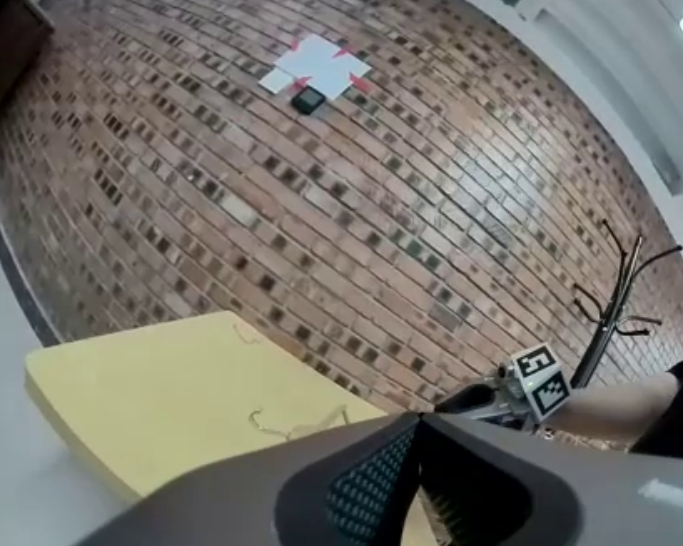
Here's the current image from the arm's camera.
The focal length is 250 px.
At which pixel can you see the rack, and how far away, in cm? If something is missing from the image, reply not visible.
(615, 306), 46.2 cm
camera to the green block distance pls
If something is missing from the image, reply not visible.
not visible
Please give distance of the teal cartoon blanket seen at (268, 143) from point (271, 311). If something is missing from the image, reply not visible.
not visible
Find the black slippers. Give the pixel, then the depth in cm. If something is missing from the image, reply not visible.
not visible
